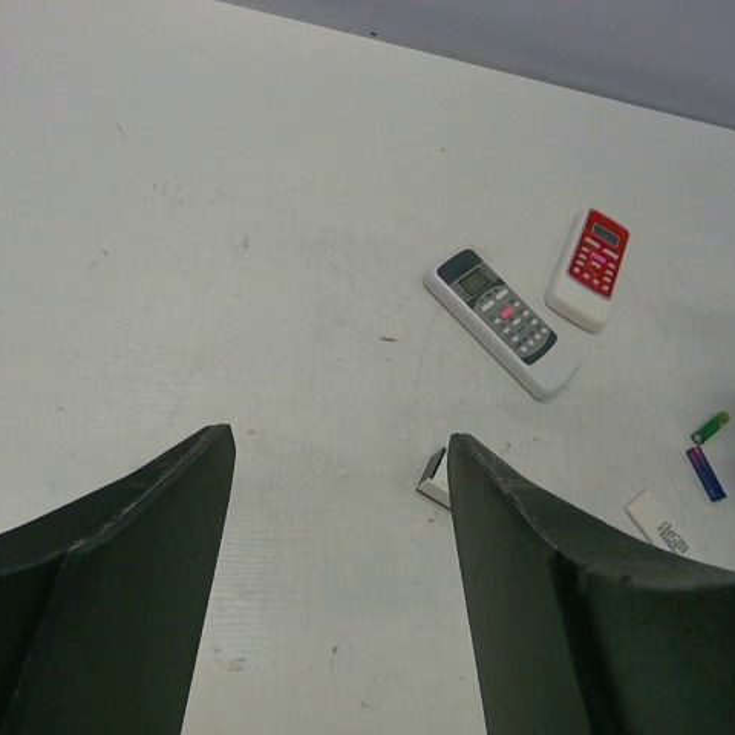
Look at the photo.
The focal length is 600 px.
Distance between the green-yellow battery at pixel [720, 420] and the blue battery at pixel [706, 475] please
approx 5.5 centimetres

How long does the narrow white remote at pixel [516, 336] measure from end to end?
Looks like 12.8 centimetres.

